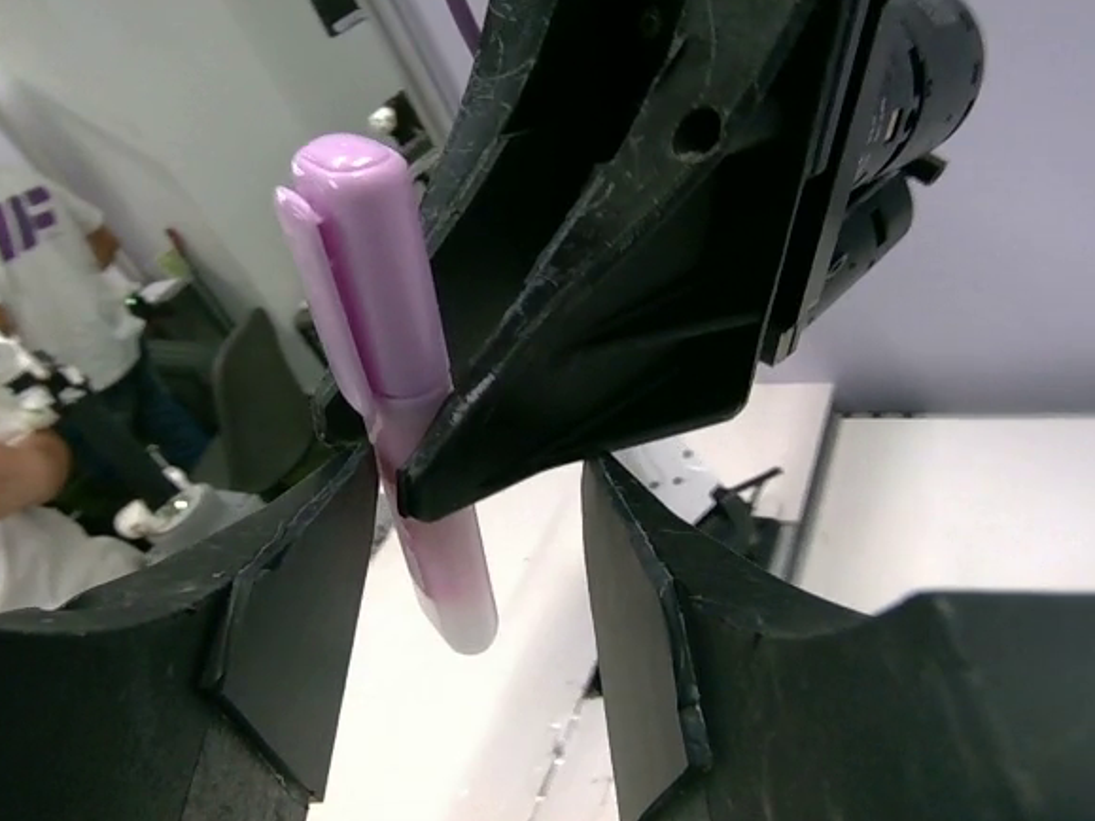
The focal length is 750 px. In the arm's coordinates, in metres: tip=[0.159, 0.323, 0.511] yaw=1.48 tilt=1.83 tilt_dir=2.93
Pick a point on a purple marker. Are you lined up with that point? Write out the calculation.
Purple marker: pixel (348, 210)
Spot straight below the gripper: (477, 462)
Offset right in the image ≈ 0.008 m, after correcting for the viewing angle (in raw pixels, the point is left of the landing spot)
Offset up in the image ≈ -0.011 m, after correcting for the viewing angle (in raw pixels, the point is above the landing spot)
Image right, in the arm's axes = (cos(yaw), sin(yaw)) = (cos(1.48), sin(1.48)) = (0.091, 0.996)
Image up, in the arm's axes = (-sin(yaw), cos(yaw)) = (-0.996, 0.091)
Move = offset right * image right + offset up * image up = 0.008 * (0.091, 0.996) + (-0.011) * (-0.996, 0.091) = (0.012, 0.007) m
Target = tip + move = (0.159, 0.323) + (0.012, 0.007) = (0.171, 0.330) m
Length of the move = sqrt(0.012^2 + 0.007^2) = 0.014 m
Lined up (within 0.02 m)? 0.014 < 0.02, so yes
